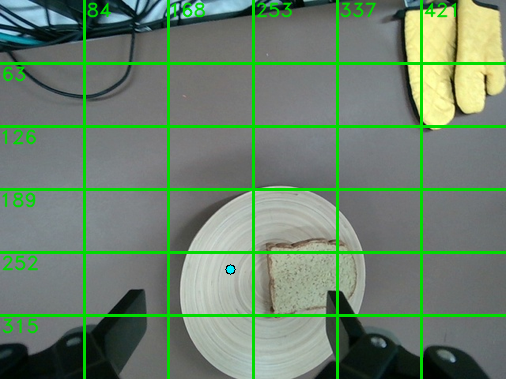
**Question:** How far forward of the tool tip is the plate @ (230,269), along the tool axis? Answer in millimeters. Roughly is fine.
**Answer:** 298 millimeters

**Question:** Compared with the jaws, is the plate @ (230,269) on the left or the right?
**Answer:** Left

